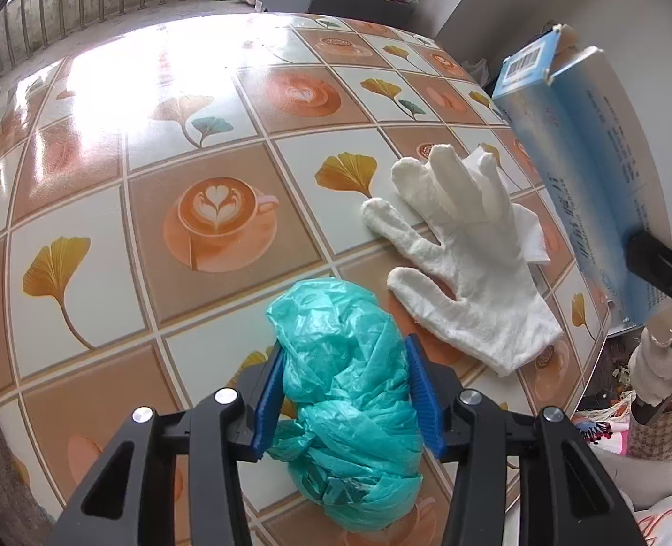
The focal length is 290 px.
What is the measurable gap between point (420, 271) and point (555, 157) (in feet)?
0.351

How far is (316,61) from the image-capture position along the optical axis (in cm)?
23.6

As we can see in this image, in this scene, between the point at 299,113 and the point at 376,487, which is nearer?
the point at 376,487

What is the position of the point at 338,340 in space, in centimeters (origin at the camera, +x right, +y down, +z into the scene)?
(0.1, 2.4, 10.2)

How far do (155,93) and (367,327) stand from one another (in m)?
0.233

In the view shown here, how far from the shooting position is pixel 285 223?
15.7 cm

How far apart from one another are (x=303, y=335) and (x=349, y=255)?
70mm

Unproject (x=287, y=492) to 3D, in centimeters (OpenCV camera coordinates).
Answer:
(-2.3, 10.2, 10.4)

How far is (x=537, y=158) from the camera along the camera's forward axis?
117mm

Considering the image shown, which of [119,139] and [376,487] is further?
[119,139]

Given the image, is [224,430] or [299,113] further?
[299,113]

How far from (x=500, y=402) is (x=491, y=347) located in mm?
41

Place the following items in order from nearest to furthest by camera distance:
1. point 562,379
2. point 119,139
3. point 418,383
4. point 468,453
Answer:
point 468,453 → point 418,383 → point 119,139 → point 562,379

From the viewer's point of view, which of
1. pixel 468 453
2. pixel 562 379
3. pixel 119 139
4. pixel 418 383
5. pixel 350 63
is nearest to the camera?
pixel 468 453

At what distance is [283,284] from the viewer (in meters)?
0.144

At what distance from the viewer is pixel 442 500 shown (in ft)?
0.404

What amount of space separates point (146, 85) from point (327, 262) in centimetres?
21.6

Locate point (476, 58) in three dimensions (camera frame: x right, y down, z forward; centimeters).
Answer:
(72.9, -113.6, 107.4)

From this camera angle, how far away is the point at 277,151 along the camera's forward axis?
0.175 metres

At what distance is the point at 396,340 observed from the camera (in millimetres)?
107

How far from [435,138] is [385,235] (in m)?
0.140

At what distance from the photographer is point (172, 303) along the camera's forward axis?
0.400 feet

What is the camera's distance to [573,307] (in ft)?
0.745
